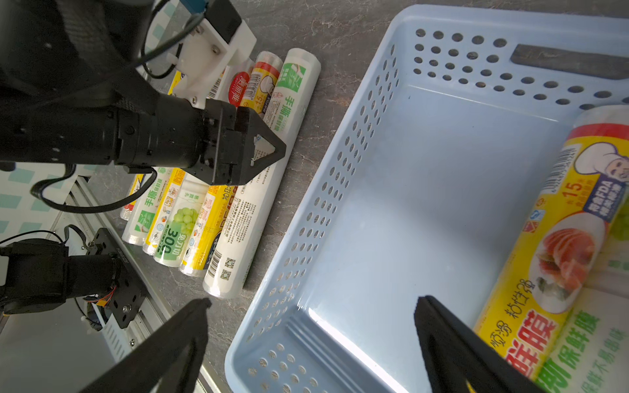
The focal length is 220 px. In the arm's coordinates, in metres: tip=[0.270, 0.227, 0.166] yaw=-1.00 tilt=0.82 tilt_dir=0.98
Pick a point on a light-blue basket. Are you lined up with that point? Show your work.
Light-blue basket: pixel (418, 201)
Spot straight below the gripper: (368, 281)
Gap right in the picture ~ 0.057 m
Gap up in the picture ~ 0.076 m
Picture right, in the arm's axes = (cos(yaw), sin(yaw)) = (cos(-1.00), sin(-1.00)) = (0.540, -0.841)
Picture up, in the arm's axes = (-sin(yaw), cos(yaw)) = (0.841, 0.540)
Move = gap right * picture right + gap up * picture up = 0.057 * (0.540, -0.841) + 0.076 * (0.841, 0.540) = (0.095, -0.007) m
Goal = tip + move = (0.270, 0.227) + (0.095, -0.007) = (0.365, 0.220) m
Distance to move = sqrt(0.095**2 + (-0.007)**2) = 0.095 m
Lined up (within 0.02 m)? 0.095 >= 0.02, so no
